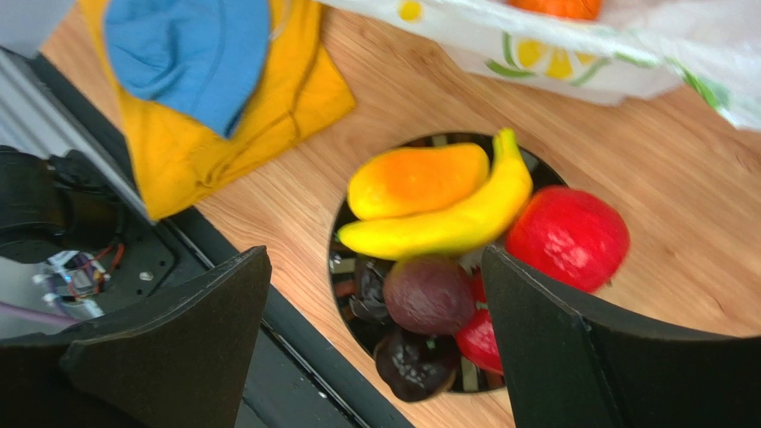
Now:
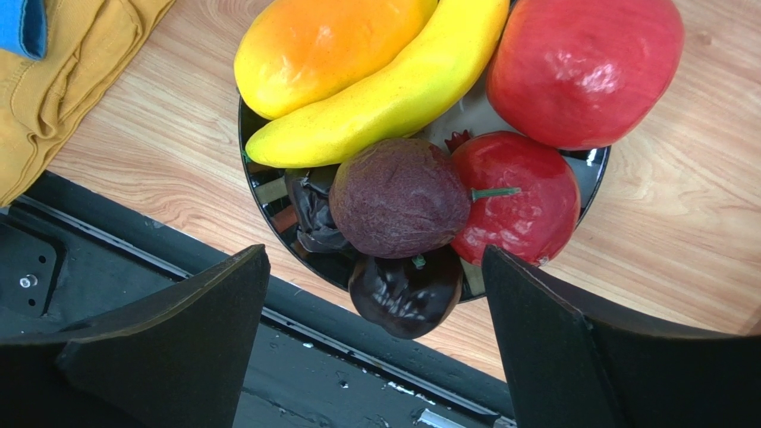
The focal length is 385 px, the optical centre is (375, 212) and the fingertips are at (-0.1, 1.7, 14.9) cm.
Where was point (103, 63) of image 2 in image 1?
[262, 151]
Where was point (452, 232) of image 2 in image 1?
[458, 324]
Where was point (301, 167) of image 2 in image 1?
[371, 255]
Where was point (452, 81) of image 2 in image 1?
[482, 231]
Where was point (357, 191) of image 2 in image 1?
[406, 280]
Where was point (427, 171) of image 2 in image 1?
[453, 280]
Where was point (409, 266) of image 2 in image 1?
[423, 345]
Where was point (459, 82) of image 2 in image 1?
[487, 234]
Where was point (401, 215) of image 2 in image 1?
[430, 302]
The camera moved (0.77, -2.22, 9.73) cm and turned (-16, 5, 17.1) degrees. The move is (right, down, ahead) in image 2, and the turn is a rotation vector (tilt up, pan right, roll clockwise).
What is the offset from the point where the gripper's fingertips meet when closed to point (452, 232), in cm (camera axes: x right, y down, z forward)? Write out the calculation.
Match in image 1: (458, 324)
Lens distortion: small
Corrected for the turn = (458, 324) rotated by (16, -5, -17.1) degrees = (434, 191)
Parallax in y = 191 - 232 = -41 px
Pixels from centre = 191 - 212 = -21 px
Depth = (focal length * move down - pixels from centre * move ahead) / parallax = (385 * (-2.22) - (-21) * 9.73) / (-41) = (-854.7 - (-204.33)) / (-41) = -650.37 / (-41) = 15.9 cm
Right of the camera = (x - centre x) * depth / focal length = (452 - 375) * 15.9 / 385 = 3.2 cm
Down from the camera = (y - centre y) * depth / focal length = (232 - 212) * 15.9 / 385 = 0.8 cm
From the fingertips = (right, down, depth) - fingertips = (3.2, 0.8, 15.9) - (-0.1, 1.7, 14.9) = (3.3, -0.9, 1.0) cm
Between the fingers? maybe
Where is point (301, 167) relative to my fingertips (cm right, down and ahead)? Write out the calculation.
Match in image 1: (371, 255)
Lens distortion: small
Corrected for the turn = (371, 255) rotated by (16, -5, -17.1) degrees = (334, 153)
Parallax in x = 334 - 301 = 33 px
Pixels from centre = 334 - 375 = -41 px
Depth = (focal length * move right - pixels from centre * move ahead) / parallax = (385 * 0.77 - (-41) * 9.73) / 33 = (296.45 - (-398.93)) / 33 = 695.38 / 33 = 21.1 cm
Right of the camera = (x - centre x) * depth / focal length = (301 - 375) * 21.1 / 385 = -4.1 cm
Down from the camera = (y - centre y) * depth / focal length = (167 - 212) * 21.1 / 385 = -2.5 cm
From the fingertips = (right, down, depth) - fingertips = (-4.1, -2.5, 21.1) - (-0.1, 1.7, 14.9) = (-4.0, -4.2, 6.2) cm
Between the fingers? no
